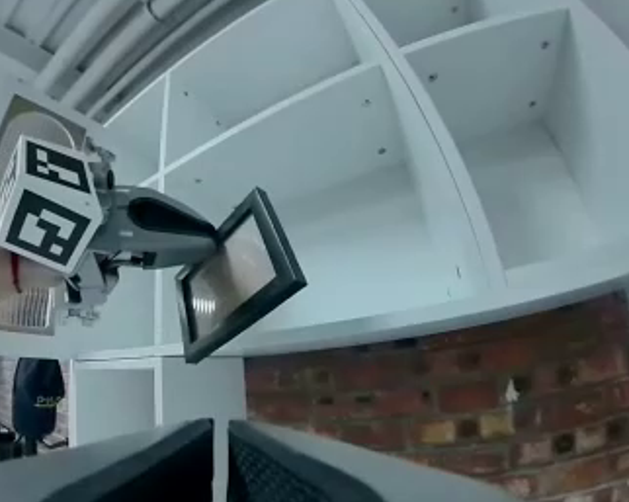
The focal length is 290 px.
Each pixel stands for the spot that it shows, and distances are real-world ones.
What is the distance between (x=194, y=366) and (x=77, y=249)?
314 millimetres

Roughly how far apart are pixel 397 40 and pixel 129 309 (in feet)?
2.948

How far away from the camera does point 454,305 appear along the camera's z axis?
269 mm

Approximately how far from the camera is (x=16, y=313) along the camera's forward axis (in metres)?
0.356

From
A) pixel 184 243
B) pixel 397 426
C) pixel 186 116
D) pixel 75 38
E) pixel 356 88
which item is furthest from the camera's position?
pixel 75 38

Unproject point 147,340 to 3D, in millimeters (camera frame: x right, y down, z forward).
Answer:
(-405, 223, 626)

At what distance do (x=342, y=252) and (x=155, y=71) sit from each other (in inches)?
52.39

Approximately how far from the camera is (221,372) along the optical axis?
1.575ft

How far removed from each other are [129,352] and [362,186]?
521mm

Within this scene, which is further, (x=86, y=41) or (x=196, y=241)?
(x=86, y=41)

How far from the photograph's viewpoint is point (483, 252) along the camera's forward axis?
26.8 cm

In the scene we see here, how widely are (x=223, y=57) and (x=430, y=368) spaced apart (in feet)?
2.504

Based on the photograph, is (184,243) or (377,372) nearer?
(184,243)

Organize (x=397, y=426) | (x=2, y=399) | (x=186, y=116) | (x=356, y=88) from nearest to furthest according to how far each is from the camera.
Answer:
1. (x=356, y=88)
2. (x=397, y=426)
3. (x=186, y=116)
4. (x=2, y=399)

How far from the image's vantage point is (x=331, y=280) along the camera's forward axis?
0.568 metres

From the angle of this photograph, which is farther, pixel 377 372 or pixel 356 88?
pixel 377 372

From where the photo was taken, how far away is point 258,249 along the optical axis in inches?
9.85

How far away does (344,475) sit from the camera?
0.225 feet

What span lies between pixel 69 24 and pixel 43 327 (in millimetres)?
1655

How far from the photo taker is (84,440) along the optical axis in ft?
1.268

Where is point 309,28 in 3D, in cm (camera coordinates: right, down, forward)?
(1.5, -48.0, 58.0)

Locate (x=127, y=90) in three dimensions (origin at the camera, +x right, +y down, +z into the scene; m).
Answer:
(-0.889, -0.855, 1.218)

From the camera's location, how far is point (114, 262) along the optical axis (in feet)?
0.707
